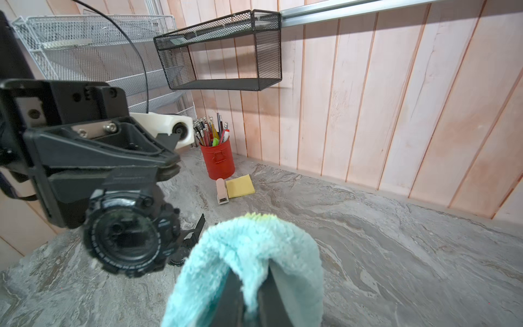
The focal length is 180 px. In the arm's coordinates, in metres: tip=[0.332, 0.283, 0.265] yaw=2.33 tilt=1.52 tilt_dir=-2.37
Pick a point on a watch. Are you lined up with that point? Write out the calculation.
Watch: at (133, 226)
Where the gripper would land if it went straight down: (260, 267)
Error right in the image ≈ -0.073 m
Error up in the image ≈ 0.019 m
Image right, in the arm's axes = (cos(yaw), sin(yaw)) = (cos(2.33), sin(2.33)) = (-0.688, 0.725)
Image up, in the arm's axes = (-sin(yaw), cos(yaw)) = (-0.725, -0.688)
Move = error right · image right + error up · image up = -0.073 · (-0.688, 0.725) + 0.019 · (-0.725, -0.688) = (0.036, -0.066) m
Goal = tip + move = (0.332, 0.283) + (0.036, -0.066) = (0.368, 0.217) m
Length of the move = √(0.036² + (-0.066)²) = 0.075 m
Lined up (within 0.02 m)? 0.075 ≥ 0.02, so no
